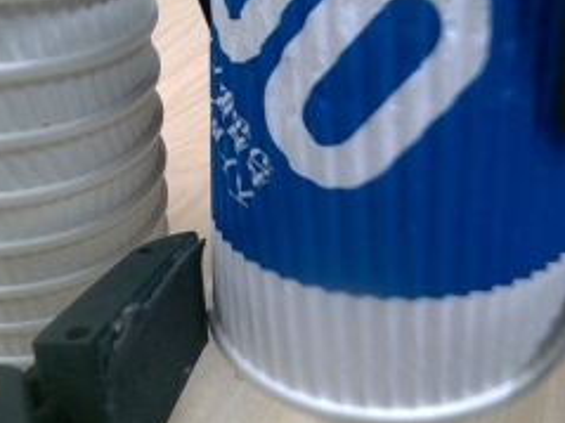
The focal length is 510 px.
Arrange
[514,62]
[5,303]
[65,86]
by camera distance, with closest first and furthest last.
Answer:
[514,62] → [65,86] → [5,303]

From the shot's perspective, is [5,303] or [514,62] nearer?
[514,62]

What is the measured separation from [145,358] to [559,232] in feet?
0.209

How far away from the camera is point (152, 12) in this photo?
0.433 ft

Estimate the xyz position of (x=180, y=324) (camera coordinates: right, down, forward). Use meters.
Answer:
(-0.017, 0.019, 0.088)

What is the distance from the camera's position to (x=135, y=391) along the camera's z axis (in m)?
0.074

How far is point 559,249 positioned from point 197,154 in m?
0.253

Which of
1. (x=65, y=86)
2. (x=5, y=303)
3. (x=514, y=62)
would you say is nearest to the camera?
(x=514, y=62)

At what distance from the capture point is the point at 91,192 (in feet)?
0.442

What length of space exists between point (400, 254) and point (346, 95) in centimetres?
2.3

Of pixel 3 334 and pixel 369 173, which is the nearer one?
pixel 369 173

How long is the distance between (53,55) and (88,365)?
0.229 ft

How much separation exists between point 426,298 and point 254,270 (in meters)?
0.028

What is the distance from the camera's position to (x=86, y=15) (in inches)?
4.38

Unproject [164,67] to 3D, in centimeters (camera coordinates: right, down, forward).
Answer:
(-8.4, -10.5, 39.0)

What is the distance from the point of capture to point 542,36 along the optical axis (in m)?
0.058

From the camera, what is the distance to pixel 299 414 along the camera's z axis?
7.35 inches

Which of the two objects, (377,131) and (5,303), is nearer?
(377,131)

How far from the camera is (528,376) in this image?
8.2cm

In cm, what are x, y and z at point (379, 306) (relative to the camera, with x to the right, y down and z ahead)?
(1.4, 1.4, 7.4)

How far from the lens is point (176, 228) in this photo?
258 millimetres

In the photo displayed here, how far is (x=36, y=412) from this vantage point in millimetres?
66
